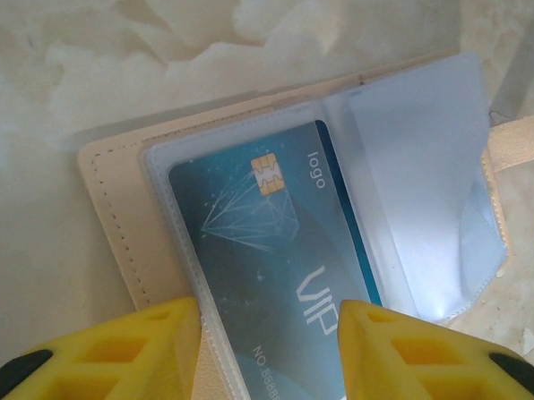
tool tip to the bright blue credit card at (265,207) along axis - 2.1cm.
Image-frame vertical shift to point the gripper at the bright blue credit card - Up.
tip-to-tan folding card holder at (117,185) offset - Left: 4.1cm; up: 3.1cm; forward: 1.5cm.
